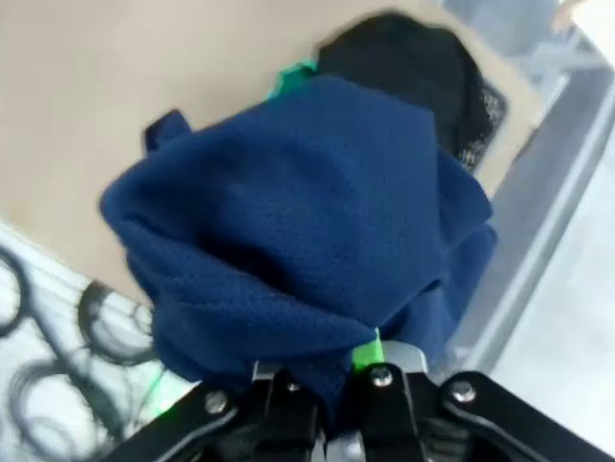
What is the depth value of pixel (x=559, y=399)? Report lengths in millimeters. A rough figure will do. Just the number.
1478
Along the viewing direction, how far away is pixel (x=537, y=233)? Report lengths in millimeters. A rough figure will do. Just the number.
1871
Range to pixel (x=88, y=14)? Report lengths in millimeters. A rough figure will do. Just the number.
562
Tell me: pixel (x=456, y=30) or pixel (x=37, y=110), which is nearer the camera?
pixel (x=37, y=110)
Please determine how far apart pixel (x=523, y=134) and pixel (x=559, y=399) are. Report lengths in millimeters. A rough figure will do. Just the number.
1165
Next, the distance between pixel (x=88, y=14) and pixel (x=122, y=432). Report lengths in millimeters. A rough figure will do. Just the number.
700
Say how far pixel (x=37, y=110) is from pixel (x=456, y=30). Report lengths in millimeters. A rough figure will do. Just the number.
614
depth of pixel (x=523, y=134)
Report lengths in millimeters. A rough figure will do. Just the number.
744
